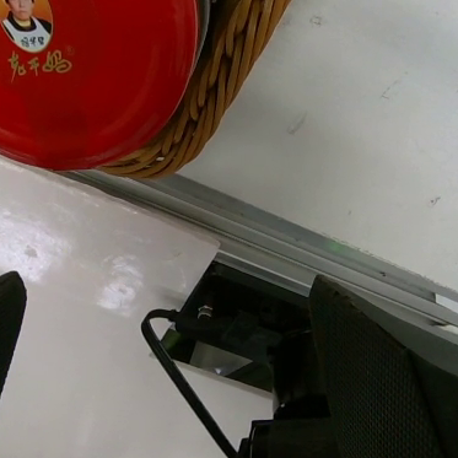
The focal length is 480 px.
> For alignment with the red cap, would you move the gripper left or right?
Left, that's it.
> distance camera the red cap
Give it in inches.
It's about 3.8 inches away.
